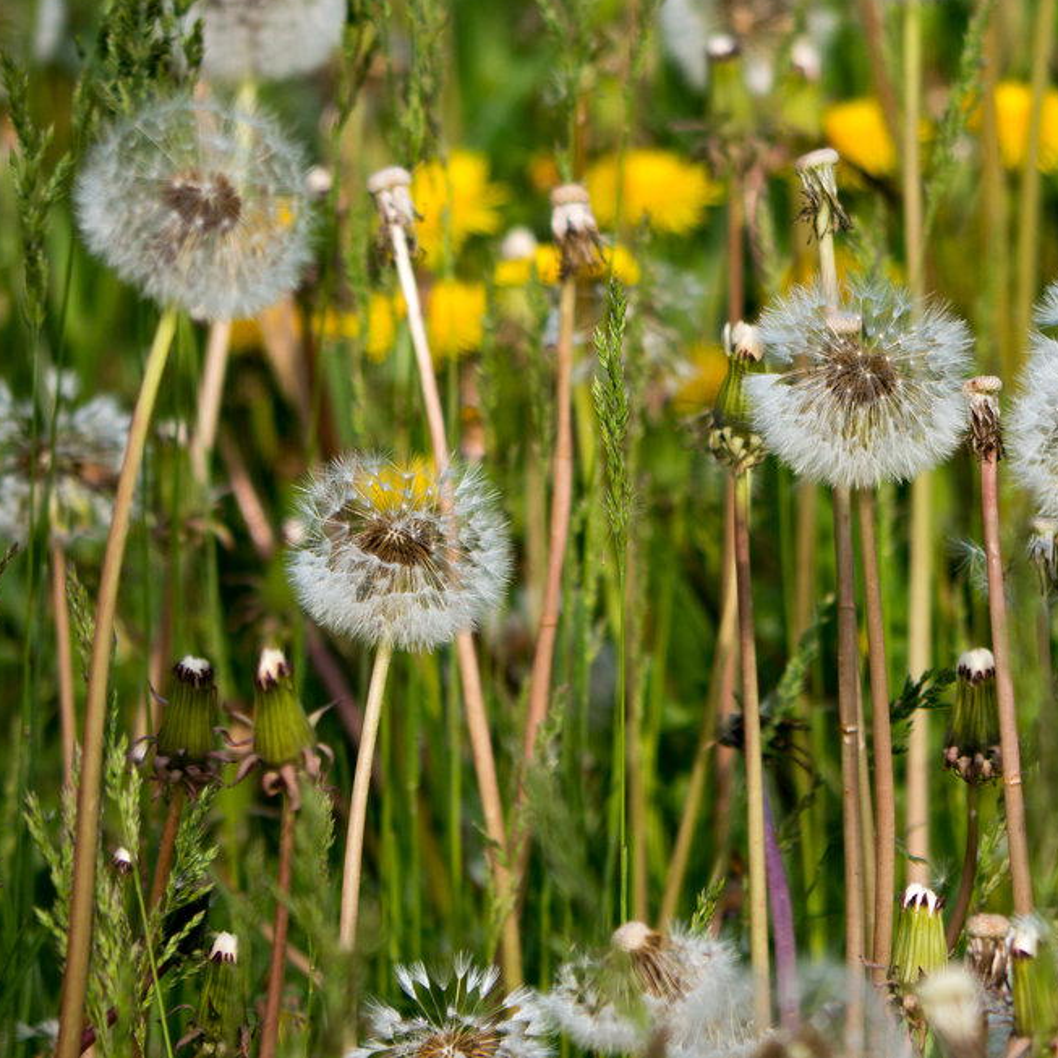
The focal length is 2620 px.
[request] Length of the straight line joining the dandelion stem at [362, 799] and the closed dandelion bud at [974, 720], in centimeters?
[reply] Estimated: 11 centimeters.
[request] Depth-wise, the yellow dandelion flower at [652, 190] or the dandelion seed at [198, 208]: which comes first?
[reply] The dandelion seed.
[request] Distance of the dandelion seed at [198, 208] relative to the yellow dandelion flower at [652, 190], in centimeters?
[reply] About 30 centimeters, straight-line.
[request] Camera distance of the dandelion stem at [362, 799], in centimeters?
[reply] The camera is 47 centimeters from the dandelion stem at [362, 799].
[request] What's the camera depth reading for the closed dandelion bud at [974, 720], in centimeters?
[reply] Looks like 48 centimeters.
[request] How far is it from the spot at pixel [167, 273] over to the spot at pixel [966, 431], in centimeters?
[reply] Looks like 16 centimeters.
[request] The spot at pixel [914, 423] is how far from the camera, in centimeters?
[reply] 47 centimeters from the camera.
